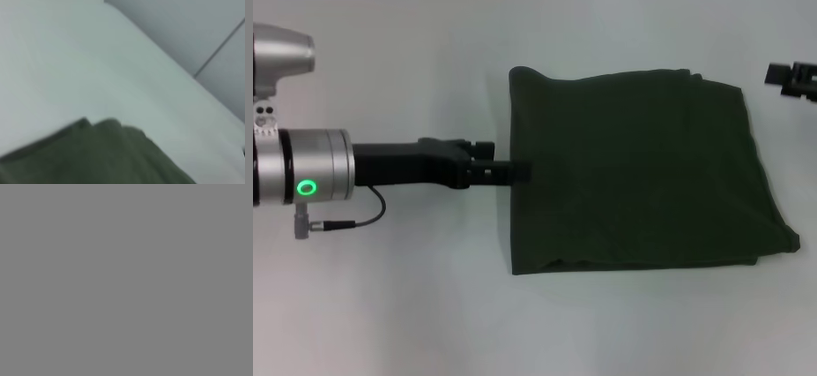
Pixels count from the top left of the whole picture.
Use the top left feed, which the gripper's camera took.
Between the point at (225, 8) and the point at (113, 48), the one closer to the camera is the point at (113, 48).
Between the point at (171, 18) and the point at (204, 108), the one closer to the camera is the point at (204, 108).
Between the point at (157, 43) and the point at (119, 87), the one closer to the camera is the point at (119, 87).
